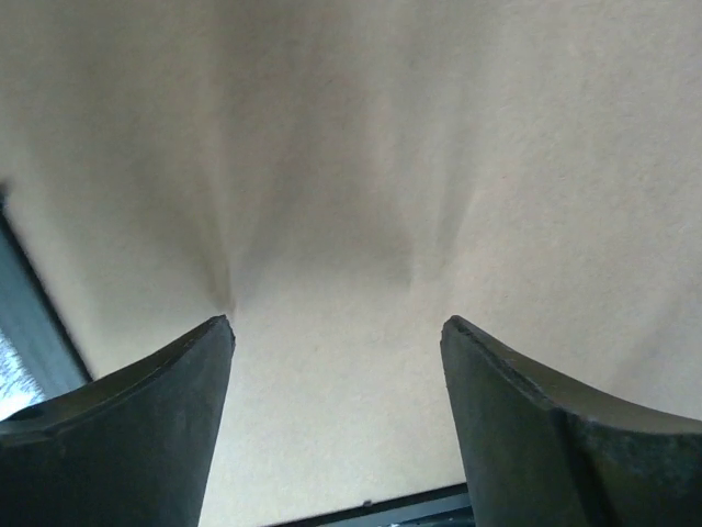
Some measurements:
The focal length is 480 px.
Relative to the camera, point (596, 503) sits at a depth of 62 mm.
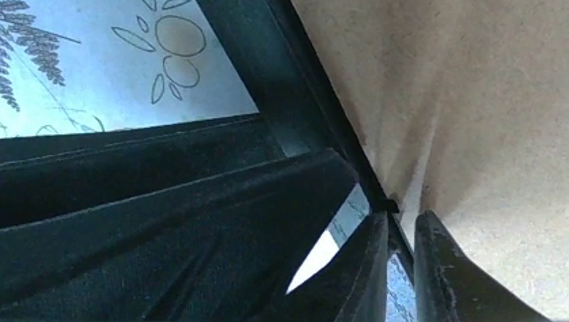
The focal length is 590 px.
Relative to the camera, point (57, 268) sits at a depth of 97 mm.
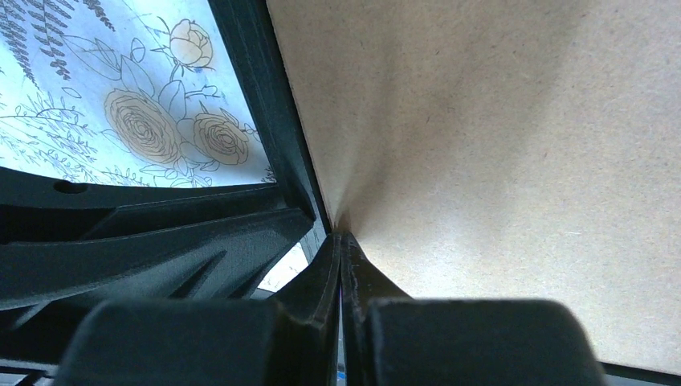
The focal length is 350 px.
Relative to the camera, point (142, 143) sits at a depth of 167 mm.
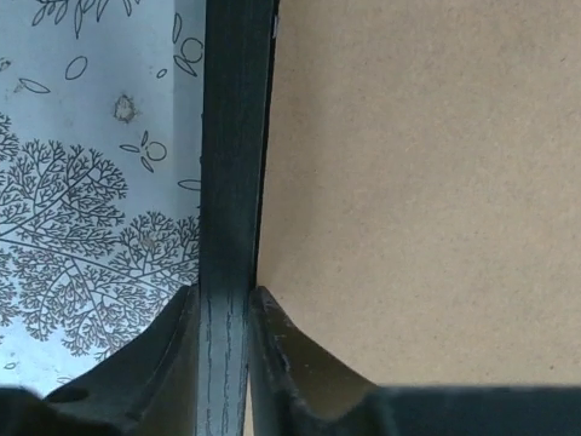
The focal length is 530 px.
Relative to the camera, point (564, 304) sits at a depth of 176 mm.
